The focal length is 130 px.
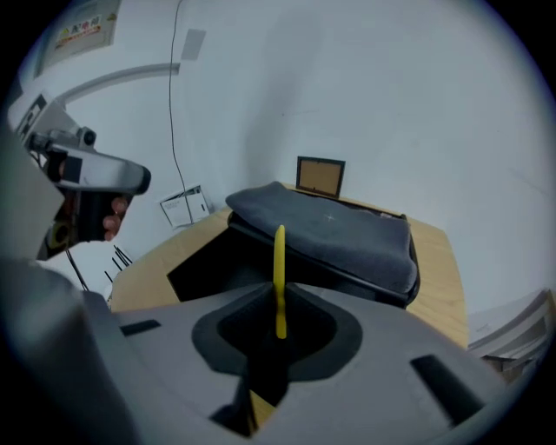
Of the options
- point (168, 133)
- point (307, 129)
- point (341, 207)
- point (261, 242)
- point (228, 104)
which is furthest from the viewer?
point (168, 133)

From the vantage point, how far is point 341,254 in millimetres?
112

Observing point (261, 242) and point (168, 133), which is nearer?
point (261, 242)

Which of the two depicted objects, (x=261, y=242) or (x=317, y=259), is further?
(x=261, y=242)

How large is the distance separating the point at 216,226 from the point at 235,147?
46.0 centimetres

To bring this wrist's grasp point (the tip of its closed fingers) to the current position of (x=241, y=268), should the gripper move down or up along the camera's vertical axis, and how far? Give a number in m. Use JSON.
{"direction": "down", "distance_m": 0.024}

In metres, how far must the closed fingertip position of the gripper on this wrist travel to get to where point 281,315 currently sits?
0.030

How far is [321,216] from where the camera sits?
16.7cm

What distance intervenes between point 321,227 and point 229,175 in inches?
28.00

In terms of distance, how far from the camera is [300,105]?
0.311 meters

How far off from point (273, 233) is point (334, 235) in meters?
0.070

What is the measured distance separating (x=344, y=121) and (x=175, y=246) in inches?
20.04

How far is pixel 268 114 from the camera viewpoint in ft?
1.268

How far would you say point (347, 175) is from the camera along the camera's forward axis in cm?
33.2

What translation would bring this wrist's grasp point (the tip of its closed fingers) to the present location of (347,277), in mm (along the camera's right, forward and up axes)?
(72, 4, -1)

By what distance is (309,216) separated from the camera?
16.8 centimetres

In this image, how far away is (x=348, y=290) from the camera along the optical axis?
0.381 ft

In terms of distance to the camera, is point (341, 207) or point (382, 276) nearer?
point (382, 276)

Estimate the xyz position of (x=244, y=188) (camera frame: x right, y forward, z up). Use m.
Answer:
(-0.183, 0.680, 0.172)

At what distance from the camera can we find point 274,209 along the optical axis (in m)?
0.186

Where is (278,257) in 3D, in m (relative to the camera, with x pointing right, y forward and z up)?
(0.000, 0.117, -0.034)

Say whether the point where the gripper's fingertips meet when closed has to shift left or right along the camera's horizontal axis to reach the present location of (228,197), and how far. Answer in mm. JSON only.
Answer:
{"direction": "left", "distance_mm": 70}

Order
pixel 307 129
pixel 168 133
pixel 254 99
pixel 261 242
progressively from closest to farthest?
pixel 261 242, pixel 307 129, pixel 254 99, pixel 168 133

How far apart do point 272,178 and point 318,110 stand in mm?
298

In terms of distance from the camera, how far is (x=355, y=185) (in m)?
0.331

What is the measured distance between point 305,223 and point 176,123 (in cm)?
95.6

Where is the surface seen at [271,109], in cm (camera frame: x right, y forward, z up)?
(-2.4, 36.8, 37.9)
